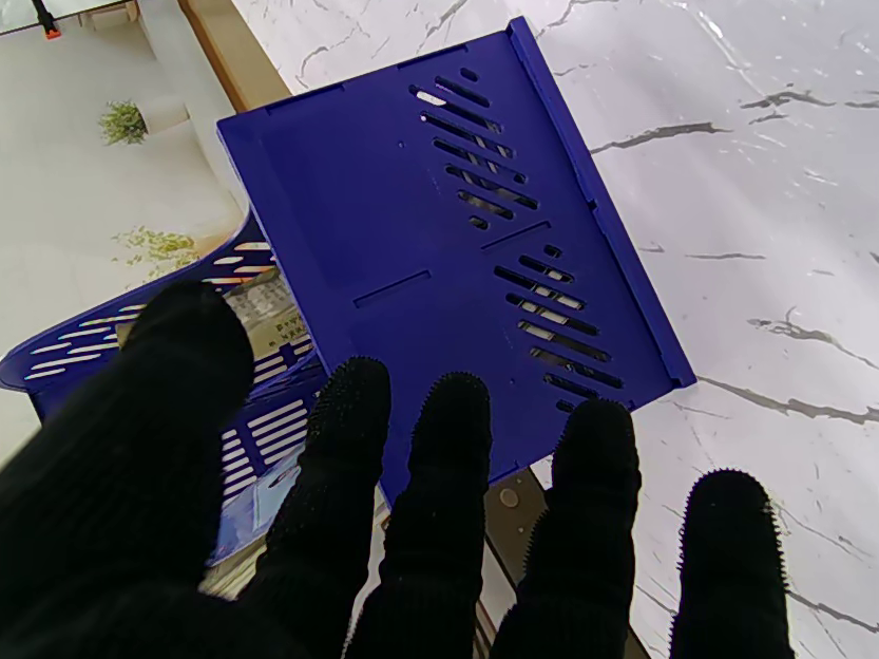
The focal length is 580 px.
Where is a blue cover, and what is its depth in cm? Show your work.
Pixel: (435, 212)
Endpoints: (307, 325), (602, 185)
Size in the image = sqrt((602 - 307)^2 + (325 - 185)^2) = 327 px
Physical size ≈ 12.5 cm
Distance = focal length * physical size / size in the image = 580 * 12.5 / 327 = 22.2 cm
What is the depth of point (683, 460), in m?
0.250
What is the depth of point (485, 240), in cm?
21.6
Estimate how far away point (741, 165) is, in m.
0.166
